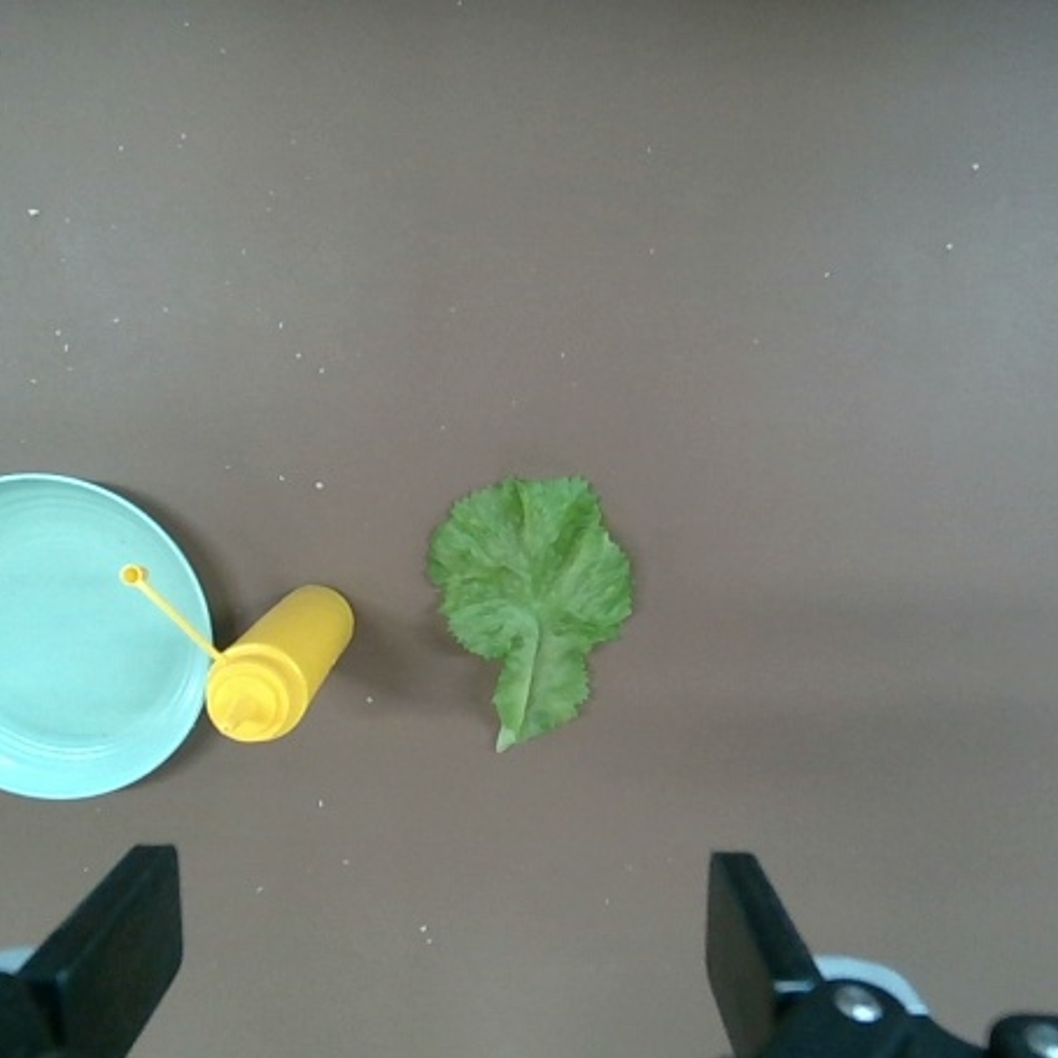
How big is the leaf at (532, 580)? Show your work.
Real span ≈ 14.3 cm
Opposite edges: (494, 486), (582, 702)
Span in the image = √((582 − 494)² + (702 − 486)²) = 233 px
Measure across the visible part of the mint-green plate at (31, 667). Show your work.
Real span ≈ 19.7 cm
Opposite edges: (44, 476), (44, 798)
Span in the image = 798 − 476 = 322 px
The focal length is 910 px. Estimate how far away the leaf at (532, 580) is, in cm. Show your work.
Distance = focal length × real span ÷ span in the image = 910 × 14.3 ÷ 233 = 55.8 cm
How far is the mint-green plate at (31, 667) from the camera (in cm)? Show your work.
Distance = focal length × real span ÷ span in the image = 910 × 19.7 ÷ 322 = 55.7 cm
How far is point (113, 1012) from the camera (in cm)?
12.4
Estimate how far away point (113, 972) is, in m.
0.124
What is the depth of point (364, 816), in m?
0.575
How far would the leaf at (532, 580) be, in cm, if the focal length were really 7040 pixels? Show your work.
Distance = focal length × real span ÷ span in the image = 7040 × 14.3 ÷ 233 = 432.1 cm
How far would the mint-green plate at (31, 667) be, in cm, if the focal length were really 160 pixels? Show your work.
Distance = focal length × real span ÷ span in the image = 160 × 19.7 ÷ 322 = 9.8 cm
